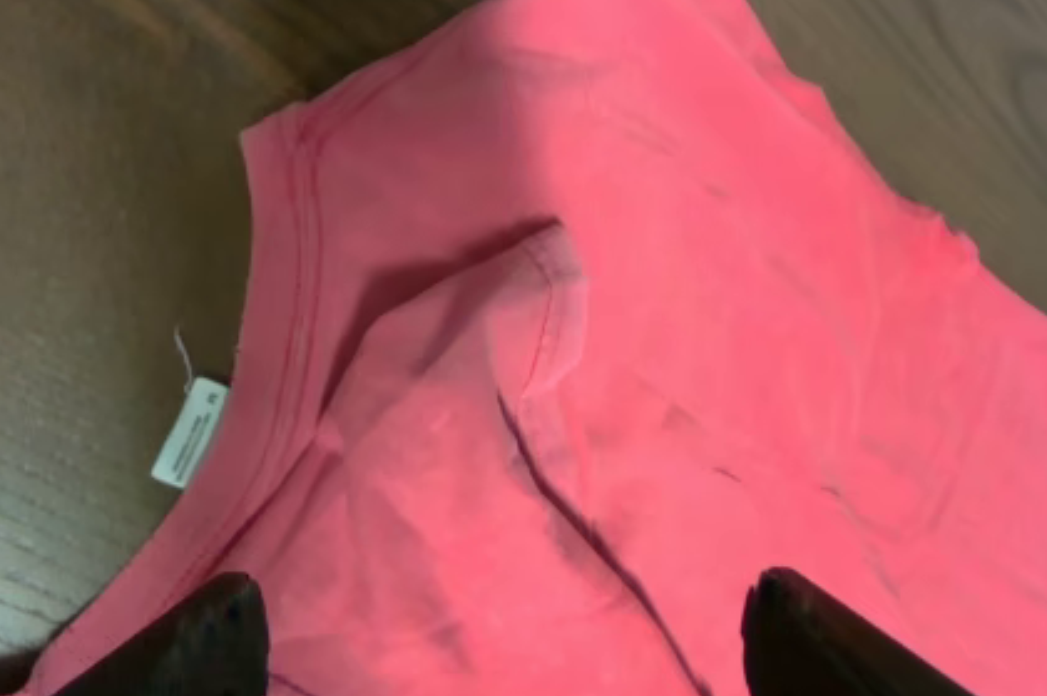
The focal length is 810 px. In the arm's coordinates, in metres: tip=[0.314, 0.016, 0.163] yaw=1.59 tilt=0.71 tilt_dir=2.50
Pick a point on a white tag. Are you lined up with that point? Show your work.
White tag: pixel (172, 471)
Where the gripper would land if it went straight down: (238, 476)
Gap right in the picture: about -0.019 m
Gap up in the picture: about 0.002 m
Picture right, in the arm's axes = (cos(yaw), sin(yaw)) = (cos(1.59), sin(1.59)) = (-0.019, 1.000)
Picture up, in the arm's axes = (-sin(yaw), cos(yaw)) = (-1.000, -0.019)
Move = gap right * picture right + gap up * picture up = -0.019 * (-0.019, 1.000) + 0.002 * (-1.000, -0.019) = (-0.002, -0.019) m
Target = tip + move = (0.314, 0.016) + (-0.002, -0.019) = (0.312, -0.003) m
Length of the move = sqrt((-0.002)^2 + (-0.019)^2) = 0.019 m
Lined up (within 0.02 m)? 0.019 < 0.02, so yes
